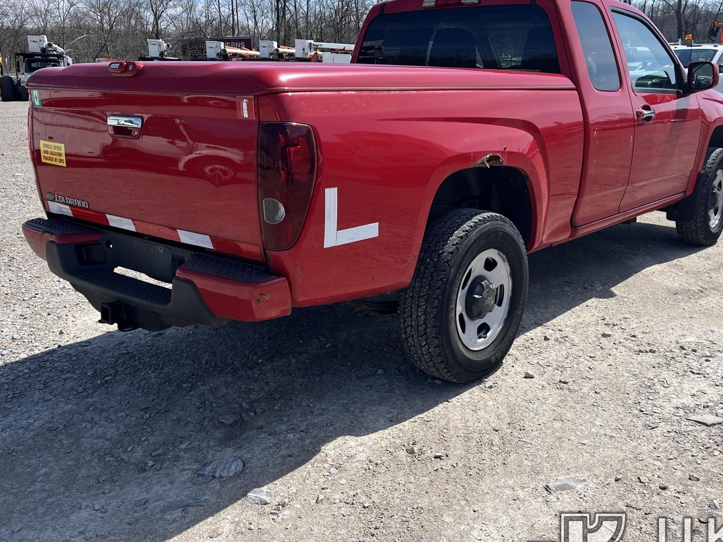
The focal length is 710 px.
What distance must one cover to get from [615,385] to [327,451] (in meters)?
1.56

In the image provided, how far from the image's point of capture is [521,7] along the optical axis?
4231 mm

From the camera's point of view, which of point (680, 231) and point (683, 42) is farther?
point (683, 42)

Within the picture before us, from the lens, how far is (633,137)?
454 cm

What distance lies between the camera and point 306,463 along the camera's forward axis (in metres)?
3.02

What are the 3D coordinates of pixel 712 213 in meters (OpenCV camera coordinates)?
(3.10, -0.50, 6.13)

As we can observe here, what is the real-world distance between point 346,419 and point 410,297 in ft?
2.13

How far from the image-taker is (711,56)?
48.6 feet

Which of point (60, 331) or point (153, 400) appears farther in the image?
point (60, 331)

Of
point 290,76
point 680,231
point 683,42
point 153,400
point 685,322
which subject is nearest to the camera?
point 290,76

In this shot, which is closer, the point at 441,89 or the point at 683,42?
the point at 441,89

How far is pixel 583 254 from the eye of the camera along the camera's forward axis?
602 cm

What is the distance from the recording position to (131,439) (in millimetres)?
3260

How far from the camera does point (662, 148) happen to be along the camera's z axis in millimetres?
4969

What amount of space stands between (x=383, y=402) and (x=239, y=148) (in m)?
1.51

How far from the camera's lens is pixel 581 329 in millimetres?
4353

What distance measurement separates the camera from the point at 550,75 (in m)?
3.92

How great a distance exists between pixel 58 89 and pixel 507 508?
2.67 metres

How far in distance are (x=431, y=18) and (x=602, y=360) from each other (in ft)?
8.00

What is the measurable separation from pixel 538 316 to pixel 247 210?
2.53 meters

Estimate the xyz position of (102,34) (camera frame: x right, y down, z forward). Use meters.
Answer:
(-19.87, -18.26, 55.71)

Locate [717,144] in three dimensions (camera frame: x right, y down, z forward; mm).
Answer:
(3155, -1120, 6126)

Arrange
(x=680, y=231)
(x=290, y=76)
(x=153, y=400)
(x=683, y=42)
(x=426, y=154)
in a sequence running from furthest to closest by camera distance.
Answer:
(x=683, y=42), (x=680, y=231), (x=153, y=400), (x=426, y=154), (x=290, y=76)
